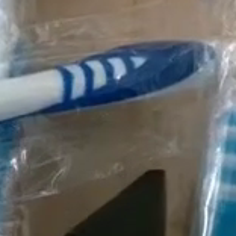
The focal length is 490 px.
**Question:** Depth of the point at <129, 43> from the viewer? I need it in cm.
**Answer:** It's about 11.4 cm away.

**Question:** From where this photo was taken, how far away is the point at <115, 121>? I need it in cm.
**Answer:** It's about 10.9 cm away.

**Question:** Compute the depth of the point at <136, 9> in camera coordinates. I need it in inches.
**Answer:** Its depth is about 4.6 in.

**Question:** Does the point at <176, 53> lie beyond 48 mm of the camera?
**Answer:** yes

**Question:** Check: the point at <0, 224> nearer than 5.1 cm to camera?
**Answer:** no

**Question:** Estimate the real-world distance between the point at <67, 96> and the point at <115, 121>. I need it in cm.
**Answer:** 1.4 cm or so.

